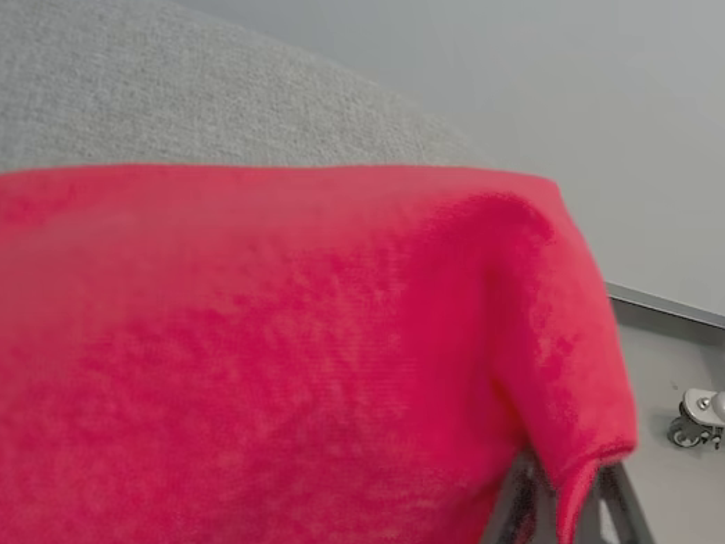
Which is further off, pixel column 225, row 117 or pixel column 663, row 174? Pixel column 663, row 174
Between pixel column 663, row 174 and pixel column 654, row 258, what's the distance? 13.2 cm
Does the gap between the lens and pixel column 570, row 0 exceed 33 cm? Yes
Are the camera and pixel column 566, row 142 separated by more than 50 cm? Yes
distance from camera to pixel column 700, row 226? 71.0 cm
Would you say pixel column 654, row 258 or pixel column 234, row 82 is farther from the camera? Pixel column 654, row 258
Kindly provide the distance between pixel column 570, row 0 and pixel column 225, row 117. 37.9 cm
